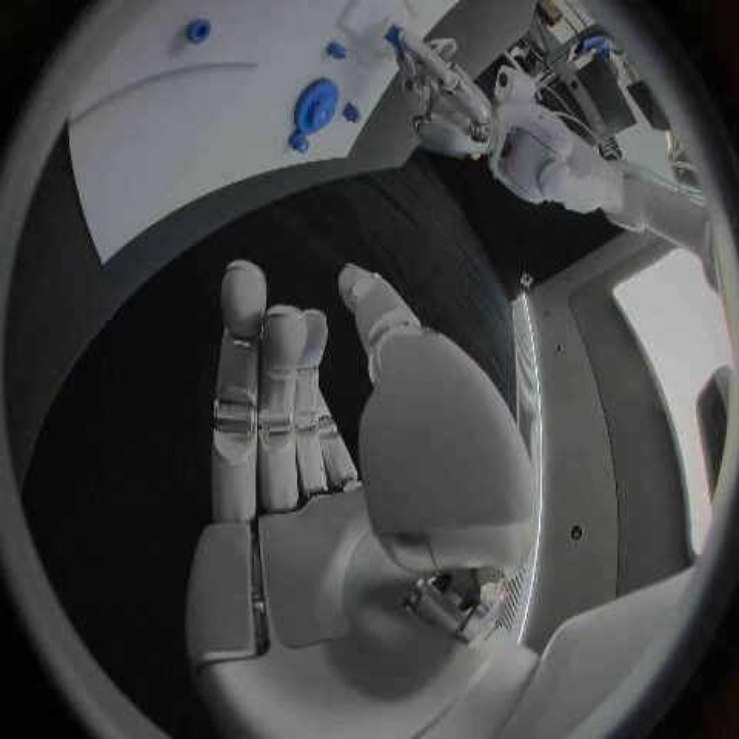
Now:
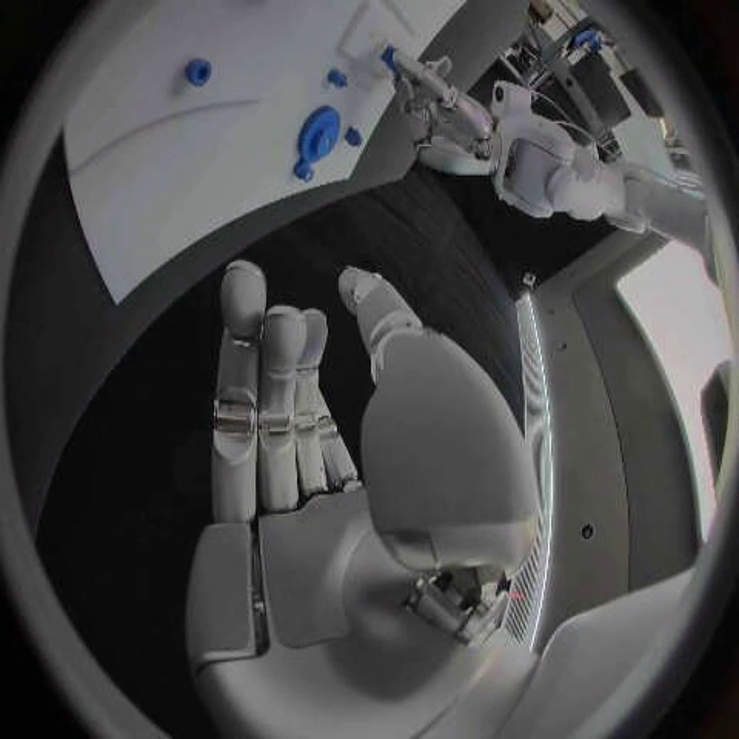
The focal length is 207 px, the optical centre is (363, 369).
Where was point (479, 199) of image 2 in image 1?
[479, 199]
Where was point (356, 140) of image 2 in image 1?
[354, 117]
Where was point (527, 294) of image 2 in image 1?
[523, 295]
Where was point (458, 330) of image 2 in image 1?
[453, 325]
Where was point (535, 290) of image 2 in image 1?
[531, 291]
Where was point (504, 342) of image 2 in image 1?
[499, 341]
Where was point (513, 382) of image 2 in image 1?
[507, 382]
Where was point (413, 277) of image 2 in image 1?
[410, 270]
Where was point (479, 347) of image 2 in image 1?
[474, 344]
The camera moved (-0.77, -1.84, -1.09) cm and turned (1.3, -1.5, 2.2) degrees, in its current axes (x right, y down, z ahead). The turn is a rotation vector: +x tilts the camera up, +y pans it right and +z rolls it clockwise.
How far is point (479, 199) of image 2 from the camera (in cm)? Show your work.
Same point in image 1: (479, 199)
Lens distortion: too large to triangulate
Depth by eye ~ 199.9 cm
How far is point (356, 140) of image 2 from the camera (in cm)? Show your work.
Same point in image 1: (354, 117)
Lens distortion: too large to triangulate
Depth by eye ~ 22.4 cm
